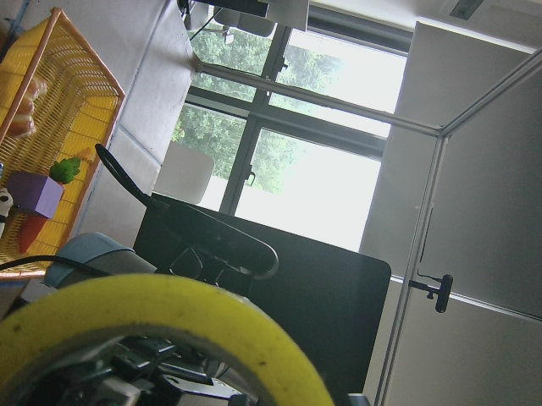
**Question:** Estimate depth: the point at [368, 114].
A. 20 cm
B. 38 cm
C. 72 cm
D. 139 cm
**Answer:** D. 139 cm

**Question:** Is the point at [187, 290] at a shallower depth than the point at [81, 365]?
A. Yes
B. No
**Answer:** A. Yes

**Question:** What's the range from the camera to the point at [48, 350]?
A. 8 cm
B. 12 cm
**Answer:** B. 12 cm

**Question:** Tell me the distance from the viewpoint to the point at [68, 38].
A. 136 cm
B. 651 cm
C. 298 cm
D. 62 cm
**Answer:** D. 62 cm

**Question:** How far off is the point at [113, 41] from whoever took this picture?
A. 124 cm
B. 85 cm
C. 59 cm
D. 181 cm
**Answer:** B. 85 cm

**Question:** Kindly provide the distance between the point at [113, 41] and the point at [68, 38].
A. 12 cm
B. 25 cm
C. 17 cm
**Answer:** B. 25 cm

